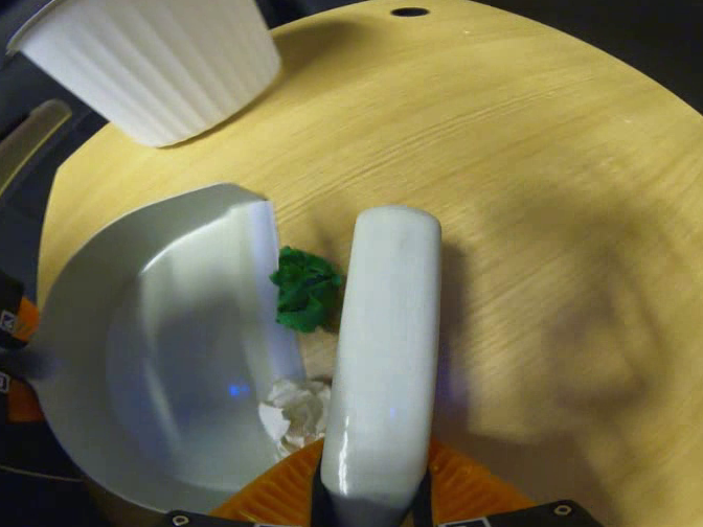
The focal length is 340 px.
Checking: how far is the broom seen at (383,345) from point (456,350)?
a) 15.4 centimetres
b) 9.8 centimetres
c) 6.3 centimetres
c
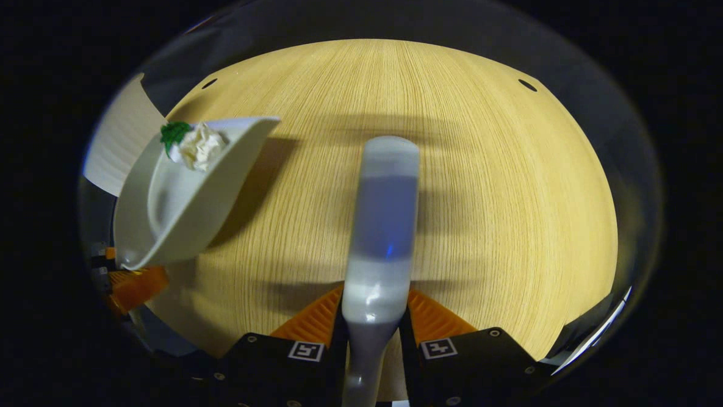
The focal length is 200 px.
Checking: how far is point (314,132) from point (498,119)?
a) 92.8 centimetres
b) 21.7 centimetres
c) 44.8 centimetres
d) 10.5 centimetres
b
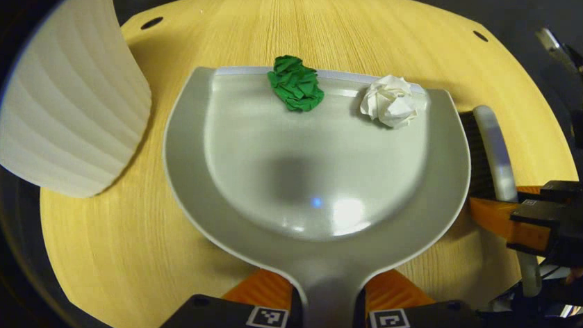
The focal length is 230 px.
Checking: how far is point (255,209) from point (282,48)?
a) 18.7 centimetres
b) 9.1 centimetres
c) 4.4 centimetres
a
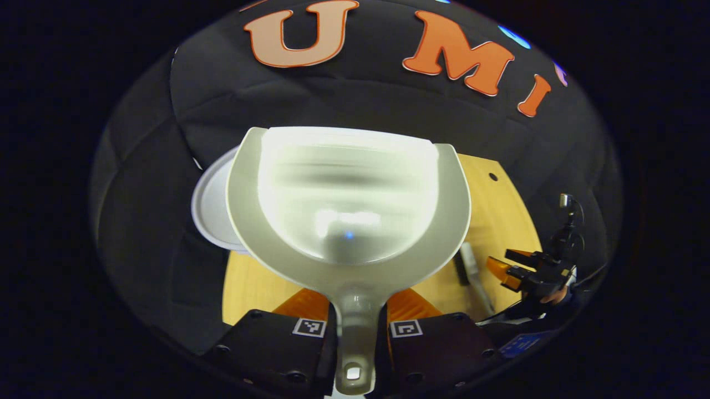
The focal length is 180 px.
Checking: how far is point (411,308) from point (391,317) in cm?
1.5 centimetres
